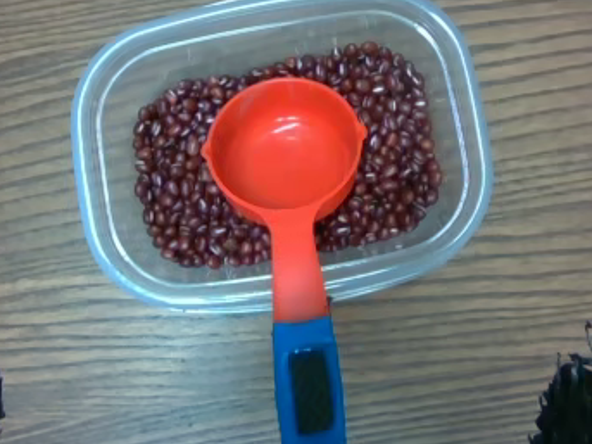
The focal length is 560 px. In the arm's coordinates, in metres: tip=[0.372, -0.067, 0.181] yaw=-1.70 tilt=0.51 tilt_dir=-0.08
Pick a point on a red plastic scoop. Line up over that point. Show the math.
Red plastic scoop: pixel (287, 135)
Going straight down, the gripper lands at: (286, 308)
Offset right in the image ≈ -0.001 m
Offset up in the image ≈ 0.070 m
Image right, in the arm's axes = (cos(yaw), sin(yaw)) = (cos(-1.70), sin(-1.70)) = (-0.129, -0.992)
Image up, in the arm's axes = (-sin(yaw), cos(yaw)) = (0.992, -0.129)
Move = offset right × image right + offset up × image up = -0.001 × (-0.129, -0.992) + 0.070 × (0.992, -0.129) = (0.070, -0.008) m
Goal = tip + move = (0.372, -0.067) + (0.070, -0.008) = (0.442, -0.075) m
Distance to move = √(0.070² + (-0.008)²) = 0.070 m
Already lined up (within 0.02 m)? 0.070 ≥ 0.02, so no
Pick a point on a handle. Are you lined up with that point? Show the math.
Handle: pixel (299, 275)
Going straight down, the gripper lands at: (286, 308)
Offset right in the image ≈ 0.005 m
Offset up in the image ≈ 0.012 m
Image right, in the arm's axes = (cos(yaw), sin(yaw)) = (cos(-1.70), sin(-1.70)) = (-0.129, -0.992)
Image up, in the arm's axes = (-sin(yaw), cos(yaw)) = (0.992, -0.129)
Move = offset right × image right + offset up × image up = 0.005 × (-0.129, -0.992) + 0.012 × (0.992, -0.129) = (0.011, -0.007) m
Goal = tip + move = (0.372, -0.067) + (0.011, -0.007) = (0.383, -0.074) m
Distance to move = √(0.011² + (-0.007)²) = 0.013 m
Lined up (within 0.02 m)? 0.013 < 0.02, so yes
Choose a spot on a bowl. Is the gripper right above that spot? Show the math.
Bowl: pixel (233, 35)
Going straight down, the gripper lands at: (286, 308)
Offset right in the image ≈ -0.023 m
Offset up in the image ≈ 0.107 m
Image right, in the arm's axes = (cos(yaw), sin(yaw)) = (cos(-1.70), sin(-1.70)) = (-0.129, -0.992)
Image up, in the arm's axes = (-sin(yaw), cos(yaw)) = (0.992, -0.129)
Move = offset right × image right + offset up × image up = -0.023 × (-0.129, -0.992) + 0.107 × (0.992, -0.129) = (0.109, 0.009) m
Goal = tip + move = (0.372, -0.067) + (0.109, 0.009) = (0.481, -0.058) m
Distance to move = √(0.109² + 0.009²) = 0.109 m
Lined up (within 0.02 m)? 0.109 ≥ 0.02, so no
